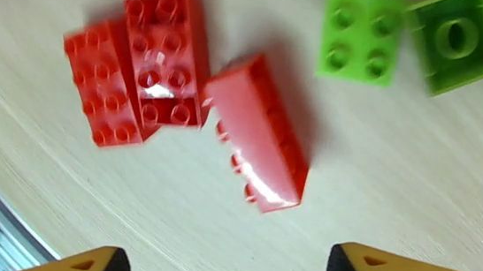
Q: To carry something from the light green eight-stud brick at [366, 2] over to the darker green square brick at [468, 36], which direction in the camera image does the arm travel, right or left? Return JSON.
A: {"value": "right"}
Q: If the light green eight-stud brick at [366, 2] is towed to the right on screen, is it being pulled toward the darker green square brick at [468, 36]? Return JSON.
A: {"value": "yes"}
